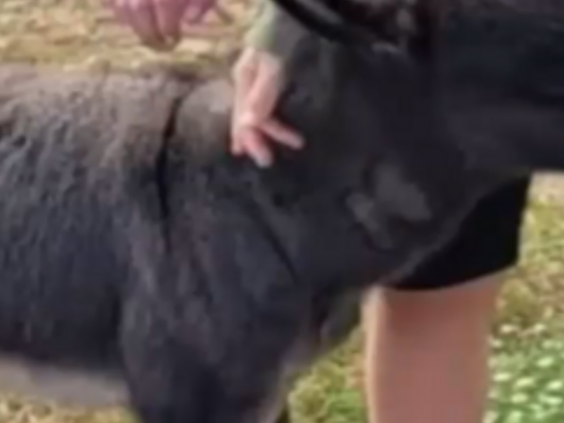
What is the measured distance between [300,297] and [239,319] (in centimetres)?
6

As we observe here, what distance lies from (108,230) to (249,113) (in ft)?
0.63

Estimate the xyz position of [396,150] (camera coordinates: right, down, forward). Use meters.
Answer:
(0.11, -0.06, 2.72)

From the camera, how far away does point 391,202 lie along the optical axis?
2736 millimetres

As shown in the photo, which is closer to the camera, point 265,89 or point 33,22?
point 265,89

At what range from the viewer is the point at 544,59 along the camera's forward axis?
8.74 ft

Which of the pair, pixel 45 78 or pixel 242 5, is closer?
pixel 45 78

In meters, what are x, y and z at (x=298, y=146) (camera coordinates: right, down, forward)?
(0.02, -0.06, 2.72)

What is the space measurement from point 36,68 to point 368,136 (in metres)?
0.43

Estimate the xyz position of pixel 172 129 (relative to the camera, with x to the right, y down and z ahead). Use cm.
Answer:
(-10, -8, 281)

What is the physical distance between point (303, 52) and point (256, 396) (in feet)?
1.06

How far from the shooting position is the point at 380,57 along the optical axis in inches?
106

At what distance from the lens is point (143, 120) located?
111 inches

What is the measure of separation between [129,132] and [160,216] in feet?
0.31

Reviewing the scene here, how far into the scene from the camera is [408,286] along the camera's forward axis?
310 centimetres

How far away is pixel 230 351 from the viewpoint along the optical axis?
2.74m

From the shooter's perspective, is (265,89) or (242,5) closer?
(265,89)

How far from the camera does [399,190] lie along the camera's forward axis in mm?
2731

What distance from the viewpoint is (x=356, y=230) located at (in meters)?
2.76

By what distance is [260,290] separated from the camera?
2.75 metres

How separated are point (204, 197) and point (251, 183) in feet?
0.15
